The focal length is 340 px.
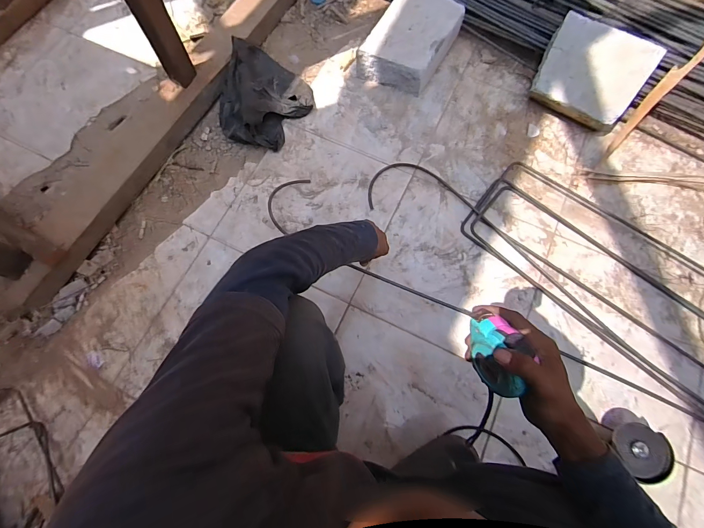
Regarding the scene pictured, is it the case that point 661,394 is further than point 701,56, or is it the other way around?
point 701,56

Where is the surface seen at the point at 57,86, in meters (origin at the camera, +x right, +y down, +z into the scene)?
(-0.899, -0.542, 1.031)

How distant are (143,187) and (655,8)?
5.145ft

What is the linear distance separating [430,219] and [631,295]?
509 millimetres

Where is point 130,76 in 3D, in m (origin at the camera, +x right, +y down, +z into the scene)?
(-0.676, -0.571, 1.031)

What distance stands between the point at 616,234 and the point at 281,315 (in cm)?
91.0

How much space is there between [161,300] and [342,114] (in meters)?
0.704

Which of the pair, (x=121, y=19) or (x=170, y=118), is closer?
(x=170, y=118)

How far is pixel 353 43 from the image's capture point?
3.502 ft

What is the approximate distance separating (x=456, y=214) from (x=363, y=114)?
40.7 centimetres

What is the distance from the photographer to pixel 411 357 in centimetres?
77.7

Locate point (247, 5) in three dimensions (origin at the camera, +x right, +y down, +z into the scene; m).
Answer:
(-0.323, -0.801, 1.046)

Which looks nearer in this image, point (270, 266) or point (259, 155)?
point (270, 266)

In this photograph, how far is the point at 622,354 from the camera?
76.2 centimetres

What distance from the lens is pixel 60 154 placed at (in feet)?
3.131

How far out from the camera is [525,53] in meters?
1.050

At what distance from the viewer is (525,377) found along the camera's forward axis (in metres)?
0.331

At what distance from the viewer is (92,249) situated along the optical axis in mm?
845

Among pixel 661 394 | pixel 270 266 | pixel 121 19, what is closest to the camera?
pixel 270 266

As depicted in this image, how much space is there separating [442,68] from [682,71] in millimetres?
633

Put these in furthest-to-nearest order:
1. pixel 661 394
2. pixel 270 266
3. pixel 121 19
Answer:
pixel 121 19
pixel 661 394
pixel 270 266

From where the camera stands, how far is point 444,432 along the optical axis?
2.401 feet

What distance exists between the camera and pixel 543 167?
36.94 inches
